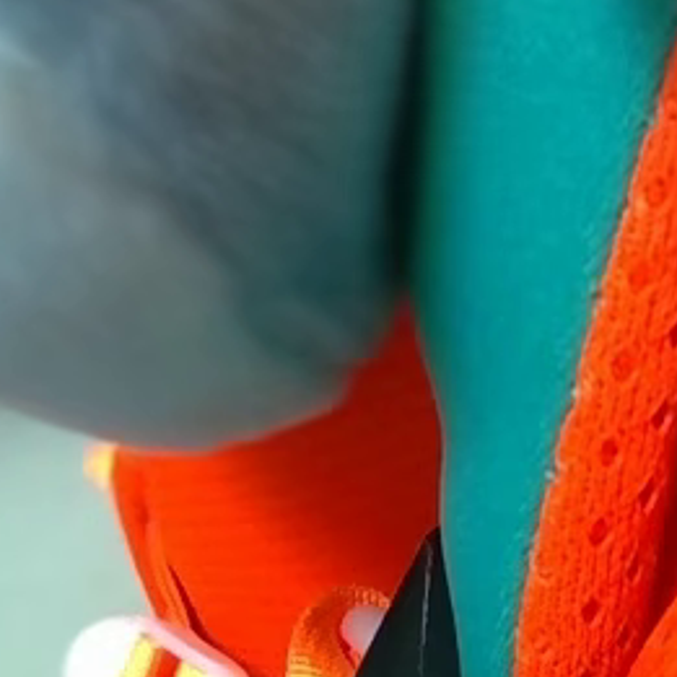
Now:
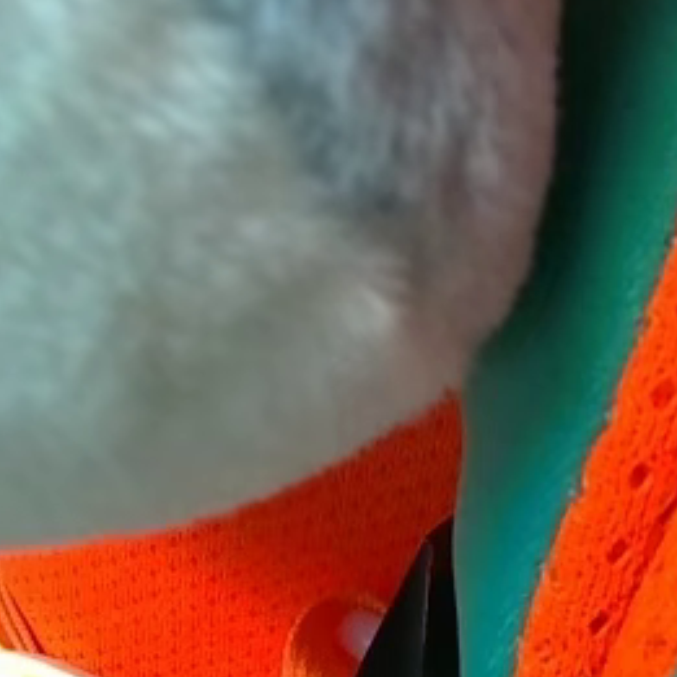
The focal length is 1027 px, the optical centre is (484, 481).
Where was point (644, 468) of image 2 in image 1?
moved
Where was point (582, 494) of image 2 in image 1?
moved
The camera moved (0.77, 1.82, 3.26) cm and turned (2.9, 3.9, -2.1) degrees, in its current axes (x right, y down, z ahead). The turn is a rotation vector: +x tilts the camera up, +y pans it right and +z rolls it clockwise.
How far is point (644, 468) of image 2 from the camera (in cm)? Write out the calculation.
Same point in image 1: it moved, so can't triangulate
Estimated depth ≈ 6.3 cm
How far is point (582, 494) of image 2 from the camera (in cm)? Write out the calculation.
Same point in image 1: it moved, so can't triangulate
Estimated depth ≈ 6.5 cm
